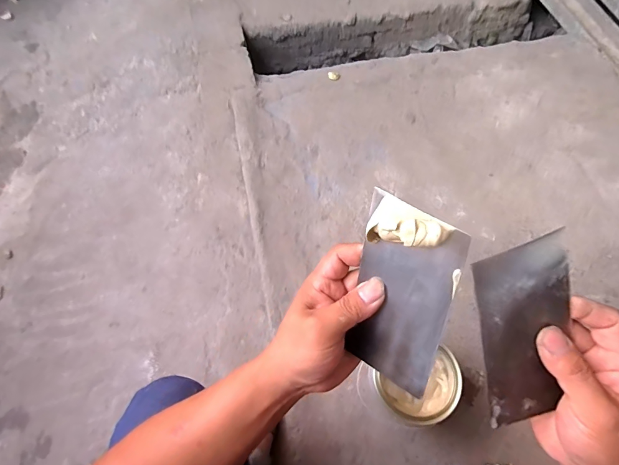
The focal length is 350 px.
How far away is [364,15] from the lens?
1.354m

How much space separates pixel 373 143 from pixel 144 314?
2.676 feet

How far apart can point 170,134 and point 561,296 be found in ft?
3.862

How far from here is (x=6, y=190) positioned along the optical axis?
130.5 centimetres

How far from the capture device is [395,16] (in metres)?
1.375

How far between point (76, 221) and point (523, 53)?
1592mm

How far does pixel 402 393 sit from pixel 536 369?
21.95 inches

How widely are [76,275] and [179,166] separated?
17.52 inches

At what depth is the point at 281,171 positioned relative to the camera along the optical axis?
106.2cm

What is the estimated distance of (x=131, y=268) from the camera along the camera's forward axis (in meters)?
0.958

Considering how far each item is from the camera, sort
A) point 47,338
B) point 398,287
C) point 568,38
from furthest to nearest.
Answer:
point 568,38 > point 47,338 > point 398,287

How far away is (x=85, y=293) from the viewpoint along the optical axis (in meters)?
1.013

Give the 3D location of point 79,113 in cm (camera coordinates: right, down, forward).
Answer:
(-89.1, -46.2, 136.9)

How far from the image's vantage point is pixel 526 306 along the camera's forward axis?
0.252 meters

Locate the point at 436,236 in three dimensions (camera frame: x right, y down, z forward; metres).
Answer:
(0.078, 0.002, 0.218)

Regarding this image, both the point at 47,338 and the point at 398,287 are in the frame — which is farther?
the point at 47,338

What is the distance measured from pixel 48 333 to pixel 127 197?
443 millimetres

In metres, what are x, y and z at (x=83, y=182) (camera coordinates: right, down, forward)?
(-0.772, -0.169, 1.205)

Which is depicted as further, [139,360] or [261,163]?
[261,163]

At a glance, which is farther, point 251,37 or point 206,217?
point 251,37

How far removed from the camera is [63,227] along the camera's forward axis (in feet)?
3.828

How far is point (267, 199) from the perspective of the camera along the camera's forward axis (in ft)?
3.316

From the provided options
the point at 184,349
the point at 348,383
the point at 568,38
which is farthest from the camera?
the point at 568,38
